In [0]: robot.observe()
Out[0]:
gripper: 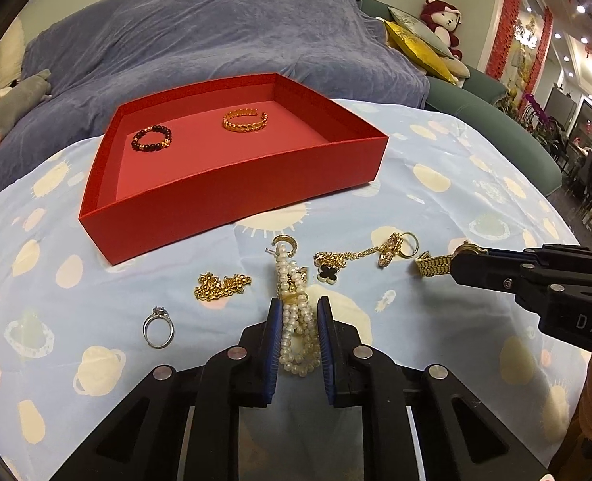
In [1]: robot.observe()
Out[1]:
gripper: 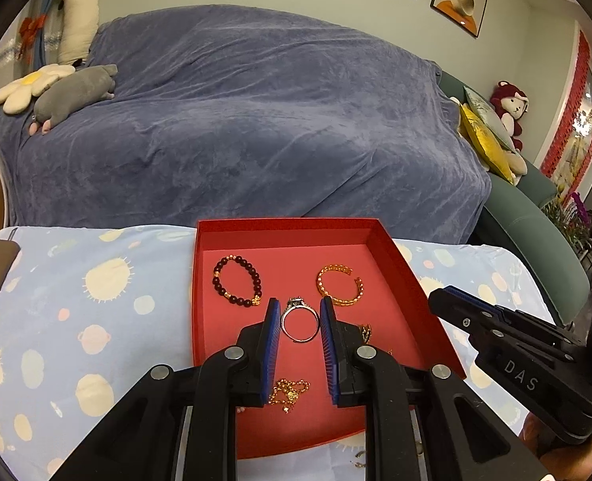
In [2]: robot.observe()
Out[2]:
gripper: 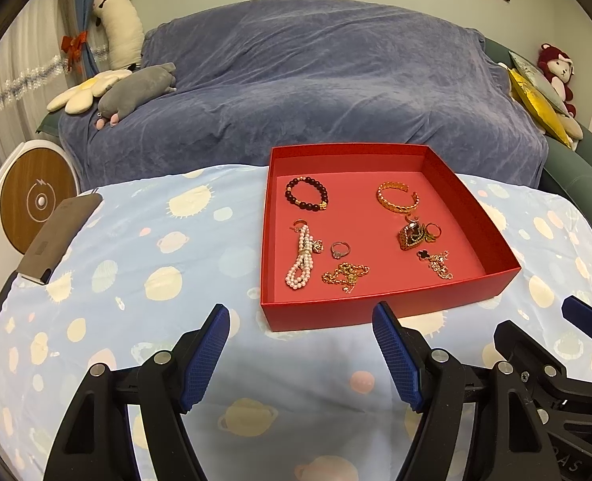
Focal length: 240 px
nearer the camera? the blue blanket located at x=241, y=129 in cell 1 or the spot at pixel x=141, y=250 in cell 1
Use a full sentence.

Of the blue blanket located at x=241, y=129 in cell 1 and the spot at pixel x=141, y=250 in cell 1, the camera is closer to the spot at pixel x=141, y=250 in cell 1.

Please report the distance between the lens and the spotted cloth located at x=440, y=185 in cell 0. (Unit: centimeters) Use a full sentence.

From the lens, the spotted cloth located at x=440, y=185 in cell 0 is about 25 cm away.

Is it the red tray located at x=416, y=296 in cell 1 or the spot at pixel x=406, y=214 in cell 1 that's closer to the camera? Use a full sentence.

Between the red tray located at x=416, y=296 in cell 1 and the spot at pixel x=406, y=214 in cell 1, the lens is nearest to the red tray located at x=416, y=296 in cell 1.

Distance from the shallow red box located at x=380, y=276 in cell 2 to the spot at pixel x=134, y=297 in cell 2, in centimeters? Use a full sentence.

Taking depth into account, the spot at pixel x=134, y=297 in cell 2 and the shallow red box located at x=380, y=276 in cell 2 are 26 cm apart.

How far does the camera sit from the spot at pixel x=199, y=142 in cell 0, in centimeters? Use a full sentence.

The camera depth at the spot at pixel x=199, y=142 in cell 0 is 25 cm.

